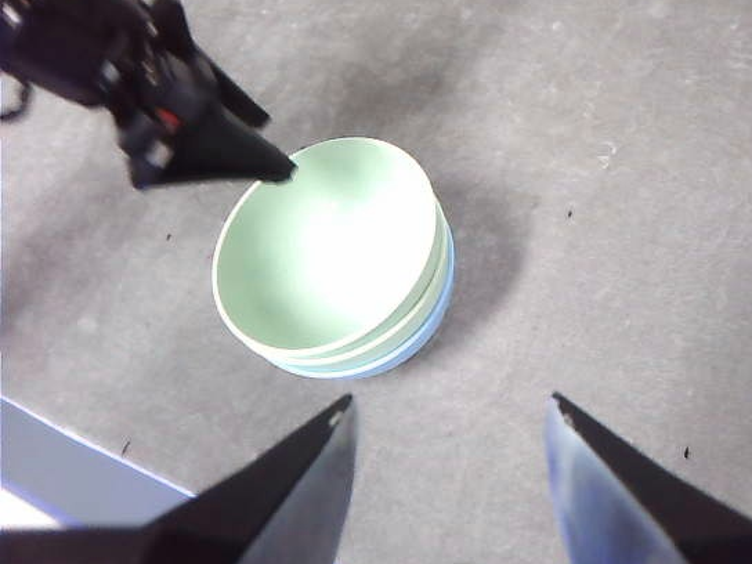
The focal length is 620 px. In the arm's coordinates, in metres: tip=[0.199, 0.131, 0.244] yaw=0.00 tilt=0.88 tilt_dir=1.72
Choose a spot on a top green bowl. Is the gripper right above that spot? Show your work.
Top green bowl: at (324, 250)
Going straight down, the gripper lands at: (525, 542)
Offset right in the picture ≈ -0.118 m
Offset up in the picture ≈ 0.169 m
Picture right, in the arm's axes = (cos(yaw), sin(yaw)) = (cos(0.00), sin(0.00)) = (1.000, 0.000)
Picture up, in the arm's axes = (-sin(yaw), cos(yaw)) = (0.000, 1.000)
Move = offset right × picture right + offset up × picture up = -0.118 × (1.000, 0.000) + 0.169 × (0.000, 1.000) = (-0.118, 0.169) m
Goal = tip + move = (0.199, 0.131) + (-0.118, 0.169) = (0.081, 0.300) m
Length of the move = √((-0.118)² + 0.169²) = 0.206 m
Lined up (within 0.02 m)? 0.206 ≥ 0.02, so no
